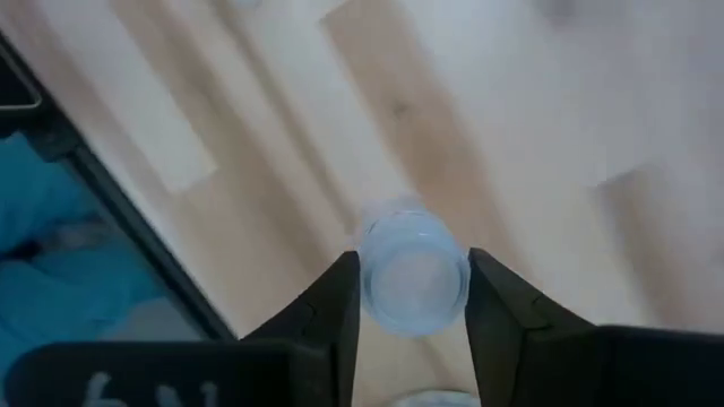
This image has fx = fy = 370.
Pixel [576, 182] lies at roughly 0.210 m from the camera.
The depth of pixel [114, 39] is 0.184 m.
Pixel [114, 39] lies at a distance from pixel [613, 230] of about 0.293 m.
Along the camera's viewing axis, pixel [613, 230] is 0.218 m out.
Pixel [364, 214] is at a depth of 0.212 m.
